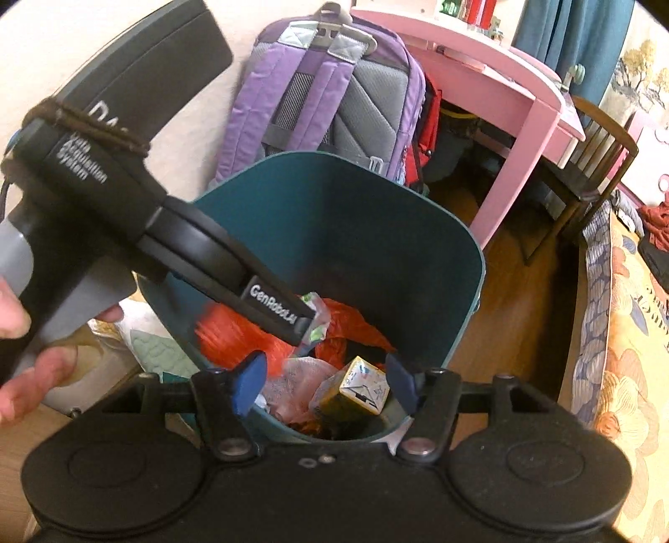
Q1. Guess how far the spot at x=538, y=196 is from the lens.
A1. About 56.1in

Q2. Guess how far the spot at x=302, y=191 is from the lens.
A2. About 12.4in

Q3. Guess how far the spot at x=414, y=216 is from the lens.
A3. About 10.9in

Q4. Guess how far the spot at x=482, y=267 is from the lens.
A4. About 8.5in

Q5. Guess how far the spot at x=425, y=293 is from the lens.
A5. About 11.9in

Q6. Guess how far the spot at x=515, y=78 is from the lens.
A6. About 15.3in

